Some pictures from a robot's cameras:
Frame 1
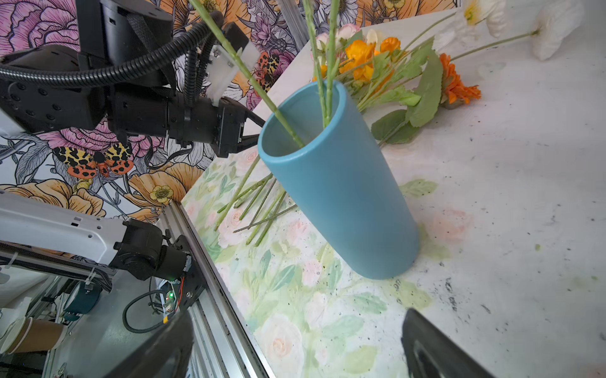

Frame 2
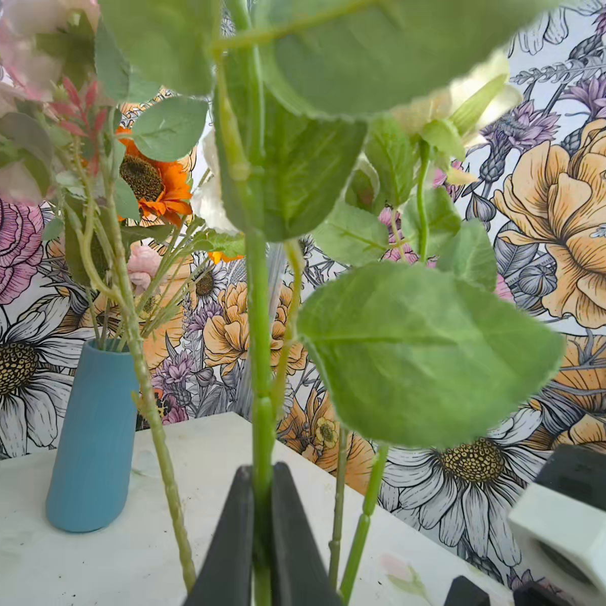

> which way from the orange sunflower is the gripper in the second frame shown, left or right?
right
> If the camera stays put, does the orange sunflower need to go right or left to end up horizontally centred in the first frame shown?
left
